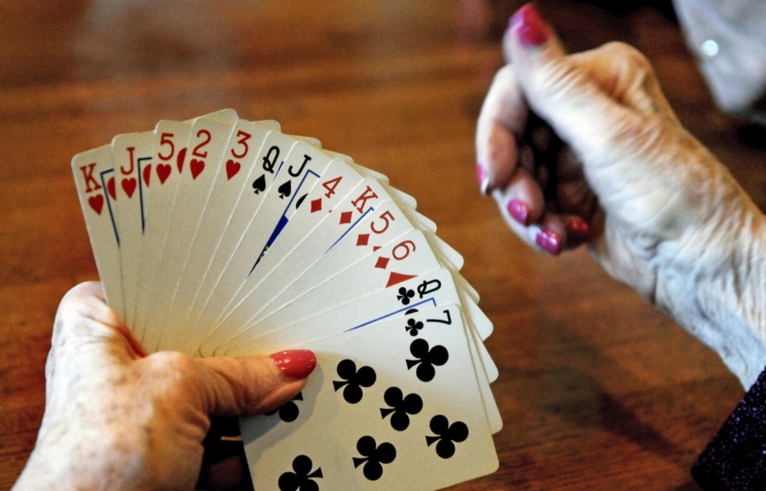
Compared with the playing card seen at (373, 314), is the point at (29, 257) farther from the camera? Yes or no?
Yes.
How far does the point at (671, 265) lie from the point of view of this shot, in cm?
38.1 cm.
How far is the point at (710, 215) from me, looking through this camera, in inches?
14.3 in.
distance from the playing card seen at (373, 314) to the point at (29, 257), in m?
0.163 m.
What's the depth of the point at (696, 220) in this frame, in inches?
14.3 in.
